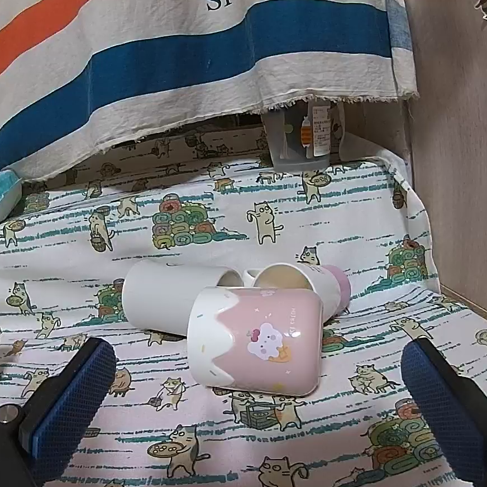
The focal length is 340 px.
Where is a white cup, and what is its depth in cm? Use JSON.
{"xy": [158, 291], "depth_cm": 33.5}
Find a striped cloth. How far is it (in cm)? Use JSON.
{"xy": [28, 18], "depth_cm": 31.6}
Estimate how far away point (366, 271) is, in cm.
44.4
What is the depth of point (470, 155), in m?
0.309
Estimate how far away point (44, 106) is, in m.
0.369
